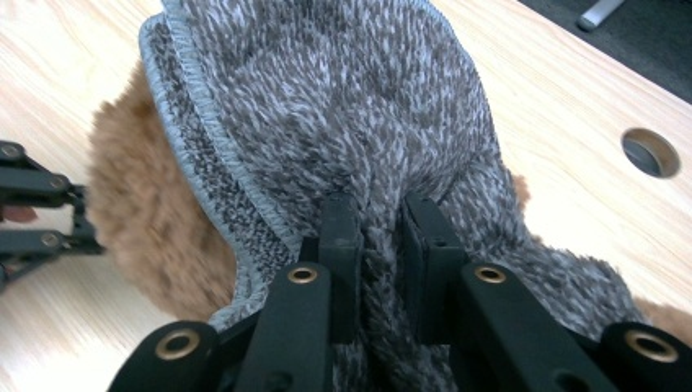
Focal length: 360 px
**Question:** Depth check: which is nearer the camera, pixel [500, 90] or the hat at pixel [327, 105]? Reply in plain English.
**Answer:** Of pixel [500, 90] and the hat at pixel [327, 105], the camera is closer to the hat at pixel [327, 105].

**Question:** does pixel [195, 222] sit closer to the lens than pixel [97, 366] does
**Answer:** Yes.

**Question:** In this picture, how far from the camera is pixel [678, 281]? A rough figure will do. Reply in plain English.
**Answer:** The camera's distance to pixel [678, 281] comes out to 247 mm.

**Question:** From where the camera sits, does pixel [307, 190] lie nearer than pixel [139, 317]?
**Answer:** Yes.

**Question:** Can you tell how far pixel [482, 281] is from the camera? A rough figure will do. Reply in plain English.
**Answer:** From the lens, pixel [482, 281] is about 68 mm away.

